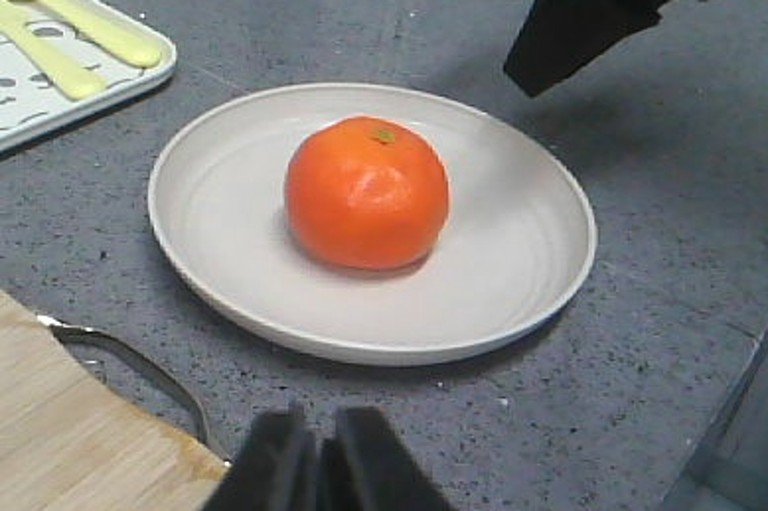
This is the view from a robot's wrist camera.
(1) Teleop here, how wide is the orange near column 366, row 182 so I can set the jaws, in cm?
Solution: 7.2 cm
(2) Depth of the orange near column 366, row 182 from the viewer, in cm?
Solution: 40.6 cm
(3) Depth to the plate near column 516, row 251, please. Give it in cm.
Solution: 44.8 cm
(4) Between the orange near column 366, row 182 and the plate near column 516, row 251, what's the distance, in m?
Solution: 0.088 m
